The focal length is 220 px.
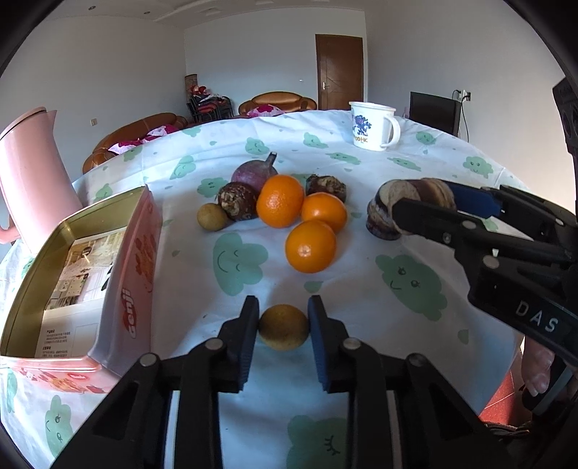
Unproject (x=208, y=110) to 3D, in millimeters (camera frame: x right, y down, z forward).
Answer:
(-1310, -2410, 3210)

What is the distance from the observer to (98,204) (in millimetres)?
188

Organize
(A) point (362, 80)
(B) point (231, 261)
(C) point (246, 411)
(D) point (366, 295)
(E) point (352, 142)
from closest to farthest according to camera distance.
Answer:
(C) point (246, 411) < (D) point (366, 295) < (B) point (231, 261) < (E) point (352, 142) < (A) point (362, 80)

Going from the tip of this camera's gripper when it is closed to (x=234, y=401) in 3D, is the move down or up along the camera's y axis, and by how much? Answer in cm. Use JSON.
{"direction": "down", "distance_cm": 4.4}

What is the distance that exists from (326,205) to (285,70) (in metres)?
4.388

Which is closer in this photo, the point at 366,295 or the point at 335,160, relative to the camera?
the point at 366,295

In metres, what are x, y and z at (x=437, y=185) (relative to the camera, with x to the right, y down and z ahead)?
(0.094, -0.038, 0.107)

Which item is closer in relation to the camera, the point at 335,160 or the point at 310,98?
the point at 335,160

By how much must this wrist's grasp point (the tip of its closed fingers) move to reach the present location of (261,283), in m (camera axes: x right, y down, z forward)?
(-0.014, -0.010, 0.020)

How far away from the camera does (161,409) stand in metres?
0.049

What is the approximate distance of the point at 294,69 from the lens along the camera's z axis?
3116mm

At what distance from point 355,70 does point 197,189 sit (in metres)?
4.490

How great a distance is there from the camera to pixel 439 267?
0.149 metres

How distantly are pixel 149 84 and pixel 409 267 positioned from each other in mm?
4062

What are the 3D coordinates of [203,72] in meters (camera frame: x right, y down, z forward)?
(-1.576, -3.468, 3.166)

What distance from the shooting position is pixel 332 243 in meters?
0.147

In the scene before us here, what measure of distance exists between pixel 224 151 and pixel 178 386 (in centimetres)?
40.2

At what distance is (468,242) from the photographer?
6.8cm

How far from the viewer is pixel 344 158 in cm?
33.7

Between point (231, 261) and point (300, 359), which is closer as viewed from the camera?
point (300, 359)

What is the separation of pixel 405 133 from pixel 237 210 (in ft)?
1.529

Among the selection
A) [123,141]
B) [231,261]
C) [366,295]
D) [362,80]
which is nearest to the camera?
[366,295]

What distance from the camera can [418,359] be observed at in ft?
0.205

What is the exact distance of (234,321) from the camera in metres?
0.095

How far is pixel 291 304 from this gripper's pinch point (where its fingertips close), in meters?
0.008

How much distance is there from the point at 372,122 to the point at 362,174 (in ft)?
0.529

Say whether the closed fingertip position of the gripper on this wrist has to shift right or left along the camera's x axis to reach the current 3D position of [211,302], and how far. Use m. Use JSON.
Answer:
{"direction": "left", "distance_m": 0.047}
